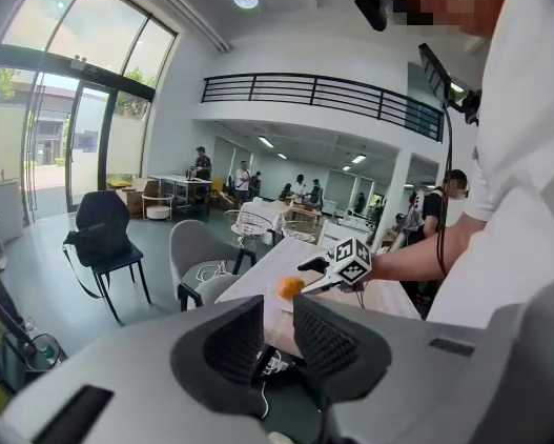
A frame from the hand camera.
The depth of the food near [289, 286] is forty-six centimetres.
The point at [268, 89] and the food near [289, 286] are four hundred thirty centimetres apart.
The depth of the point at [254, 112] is three hundred twenty-one centimetres.
